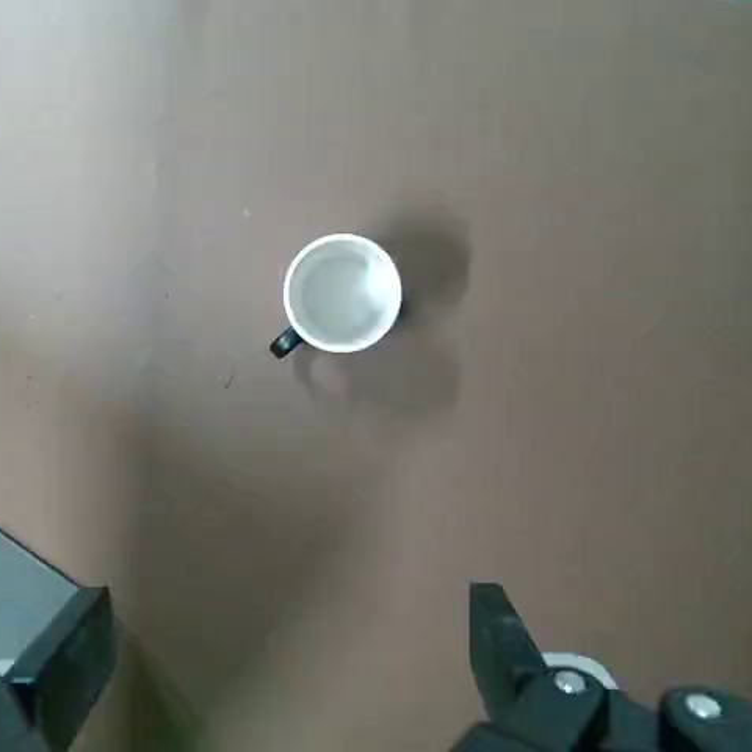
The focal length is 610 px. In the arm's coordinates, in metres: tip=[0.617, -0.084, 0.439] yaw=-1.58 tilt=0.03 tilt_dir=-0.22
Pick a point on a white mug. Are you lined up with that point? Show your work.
White mug: pixel (343, 281)
Where the gripper would land: (319, 396)
Gap right in the picture ≈ 0.024 m
Gap up in the picture ≈ 0.109 m
Picture right, in the arm's axes = (cos(yaw), sin(yaw)) = (cos(-1.58), sin(-1.58)) = (-0.009, -1.000)
Picture up, in the arm's axes = (-sin(yaw), cos(yaw)) = (1.000, -0.009)
Move = gap right × picture right + gap up × picture up = 0.024 × (-0.009, -1.000) + 0.109 × (1.000, -0.009) = (0.109, -0.025) m
New position = tip + move = (0.617, -0.084) + (0.109, -0.025) = (0.726, -0.109) m
Length of the move = √(0.109² + (-0.025)²) = 0.112 m
Lined up (within 0.02 m)? 0.112 ≥ 0.02, so no
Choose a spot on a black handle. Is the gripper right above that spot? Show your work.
Black handle: pixel (287, 340)
Where the gripper would land: (319, 396)
Gap right in the picture ≈ -0.026 m
Gap up in the picture ≈ 0.056 m
Picture right, in the arm's axes = (cos(yaw), sin(yaw)) = (cos(-1.58), sin(-1.58)) = (-0.009, -1.000)
Picture up, in the arm's axes = (-sin(yaw), cos(yaw)) = (1.000, -0.009)
Move = gap right × picture right + gap up × picture up = -0.026 × (-0.009, -1.000) + 0.056 × (1.000, -0.009) = (0.056, 0.025) m
New position = tip + move = (0.617, -0.084) + (0.056, 0.025) = (0.673, -0.059) m
Length of the move = √(0.056² + 0.025²) = 0.061 m
Lined up (within 0.02 m)? 0.061 ≥ 0.02, so no
